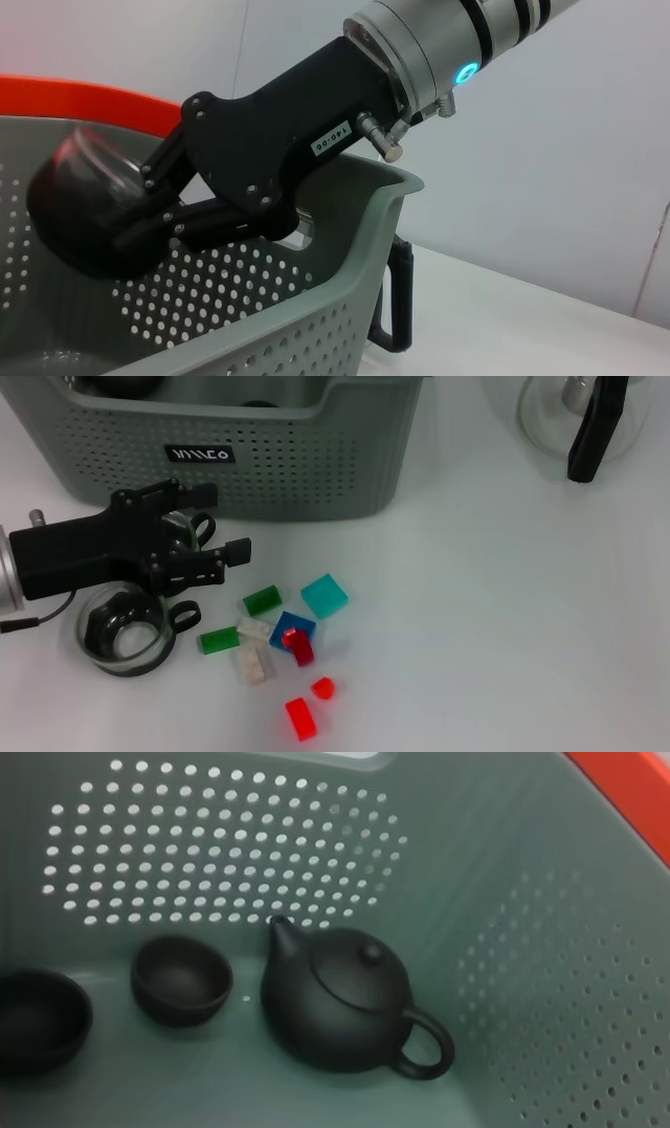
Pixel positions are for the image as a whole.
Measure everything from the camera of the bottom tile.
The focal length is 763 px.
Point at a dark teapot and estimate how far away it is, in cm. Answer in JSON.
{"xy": [339, 1001], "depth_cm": 37.0}
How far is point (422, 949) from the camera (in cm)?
42.5
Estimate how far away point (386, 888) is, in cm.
40.8
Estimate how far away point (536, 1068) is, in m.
0.374
